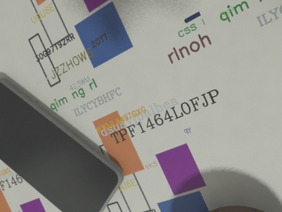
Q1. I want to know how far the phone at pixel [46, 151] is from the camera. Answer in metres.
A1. 0.247 m

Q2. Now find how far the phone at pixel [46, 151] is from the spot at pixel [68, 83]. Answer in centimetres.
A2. 6.3 cm

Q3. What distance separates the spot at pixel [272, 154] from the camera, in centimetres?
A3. 19.0 cm

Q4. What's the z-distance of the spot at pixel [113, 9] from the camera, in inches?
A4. 8.3 in

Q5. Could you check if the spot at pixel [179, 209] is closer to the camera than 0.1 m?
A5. no

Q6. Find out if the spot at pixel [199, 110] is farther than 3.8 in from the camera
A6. yes

